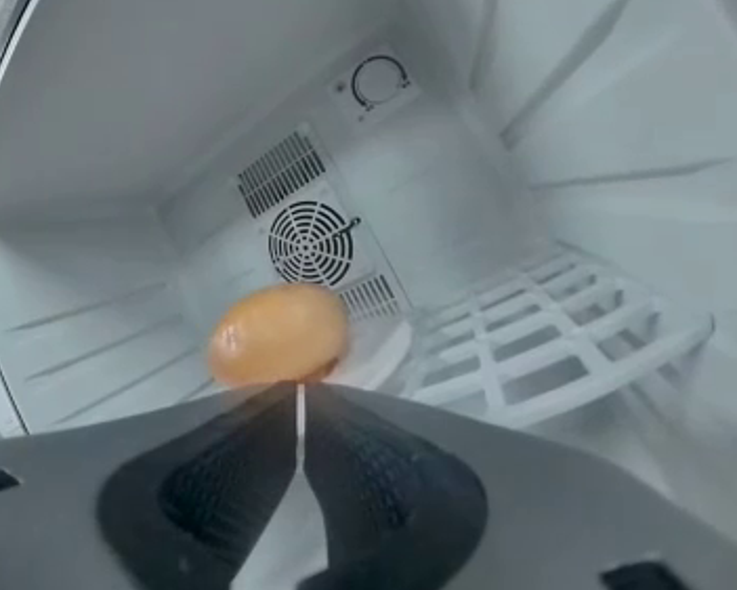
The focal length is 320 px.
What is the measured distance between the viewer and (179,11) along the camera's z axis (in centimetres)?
10.2

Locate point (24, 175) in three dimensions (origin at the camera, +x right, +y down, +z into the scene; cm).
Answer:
(-24.3, -7.3, 13.6)

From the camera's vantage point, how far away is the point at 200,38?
127 mm

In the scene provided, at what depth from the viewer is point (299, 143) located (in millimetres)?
245

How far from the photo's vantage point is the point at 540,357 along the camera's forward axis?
4.58 inches

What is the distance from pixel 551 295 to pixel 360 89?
0.654 ft

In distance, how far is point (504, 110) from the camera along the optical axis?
0.154 m

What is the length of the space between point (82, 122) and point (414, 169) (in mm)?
241

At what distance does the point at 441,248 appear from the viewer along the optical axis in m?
0.247

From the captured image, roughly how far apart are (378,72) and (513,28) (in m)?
0.152

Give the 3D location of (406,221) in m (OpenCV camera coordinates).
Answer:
(0.031, -0.056, 0.247)

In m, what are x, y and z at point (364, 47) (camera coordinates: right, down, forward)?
(0.004, -0.192, 0.204)

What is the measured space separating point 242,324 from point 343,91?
197mm

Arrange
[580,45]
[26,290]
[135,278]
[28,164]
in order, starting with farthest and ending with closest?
1. [135,278]
2. [26,290]
3. [28,164]
4. [580,45]

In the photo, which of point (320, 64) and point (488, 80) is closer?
point (488, 80)

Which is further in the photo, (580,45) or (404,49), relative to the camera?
(404,49)

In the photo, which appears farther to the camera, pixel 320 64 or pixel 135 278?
pixel 135 278

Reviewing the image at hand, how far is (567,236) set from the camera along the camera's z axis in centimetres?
17.5

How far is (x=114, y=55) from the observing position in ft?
0.341

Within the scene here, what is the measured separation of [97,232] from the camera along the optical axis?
24.0cm

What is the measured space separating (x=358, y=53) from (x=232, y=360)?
240 mm

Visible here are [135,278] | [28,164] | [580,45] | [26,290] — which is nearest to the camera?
[580,45]

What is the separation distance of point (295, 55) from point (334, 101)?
5.2 cm
